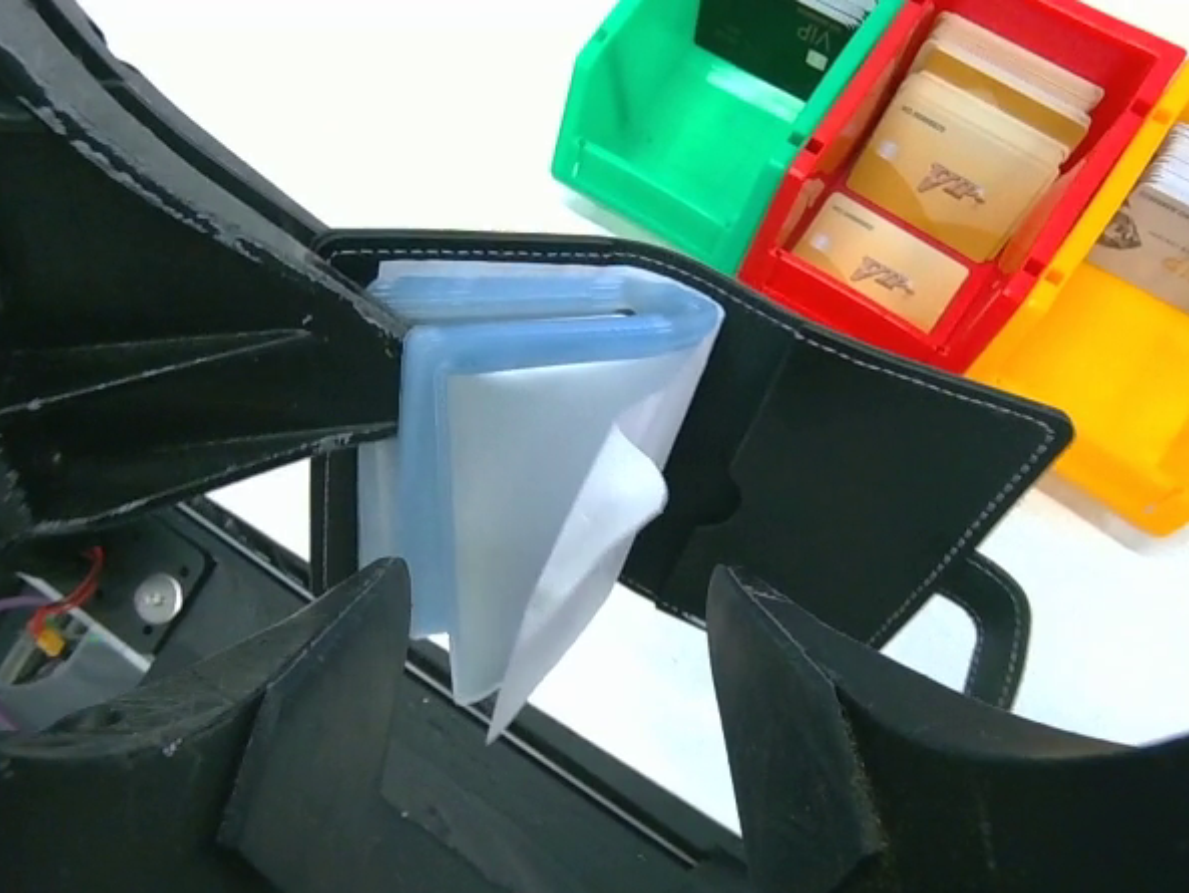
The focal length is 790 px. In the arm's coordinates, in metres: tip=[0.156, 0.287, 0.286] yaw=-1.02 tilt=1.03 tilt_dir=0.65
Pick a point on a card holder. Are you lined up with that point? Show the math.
Card holder: at (550, 376)
Where the gripper would land, going straight down: (574, 581)
Offset right in the image ≈ 0.000 m
Offset up in the image ≈ 0.038 m
Image right, in the arm's axes = (cos(yaw), sin(yaw)) = (cos(-1.02), sin(-1.02)) = (0.523, -0.852)
Image up, in the arm's axes = (-sin(yaw), cos(yaw)) = (0.852, 0.523)
Move = offset right · image right + offset up · image up = 0.000 · (0.523, -0.852) + 0.038 · (0.852, 0.523) = (0.032, 0.020) m
New position = tip + move = (0.156, 0.287) + (0.032, 0.020) = (0.188, 0.307) m
Distance to move = √(0.032² + 0.020²) = 0.038 m
Lined up (within 0.02 m)? 0.038 ≥ 0.02, so no
